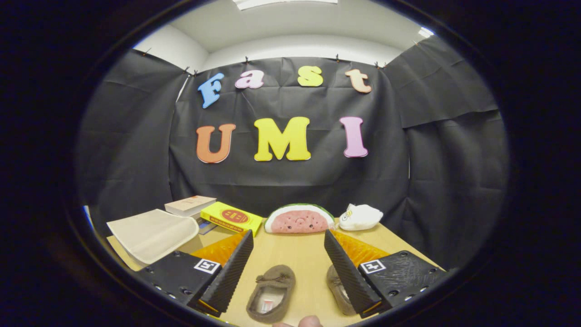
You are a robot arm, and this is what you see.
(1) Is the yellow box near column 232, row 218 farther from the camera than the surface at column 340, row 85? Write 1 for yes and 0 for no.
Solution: 0
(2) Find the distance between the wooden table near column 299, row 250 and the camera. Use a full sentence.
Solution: In camera coordinates, the wooden table near column 299, row 250 has a depth of 0.431 meters.
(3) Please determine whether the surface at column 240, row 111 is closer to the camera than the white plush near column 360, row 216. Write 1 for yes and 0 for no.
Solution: 0
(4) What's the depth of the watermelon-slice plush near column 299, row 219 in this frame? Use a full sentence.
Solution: The watermelon-slice plush near column 299, row 219 is at a depth of 0.551 meters.
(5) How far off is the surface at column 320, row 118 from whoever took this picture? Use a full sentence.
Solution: Relative to the camera, the surface at column 320, row 118 sits at a depth of 0.897 meters.
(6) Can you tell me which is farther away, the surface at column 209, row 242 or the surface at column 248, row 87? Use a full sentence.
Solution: Between the surface at column 209, row 242 and the surface at column 248, row 87, the more distant from the lens is the surface at column 248, row 87.
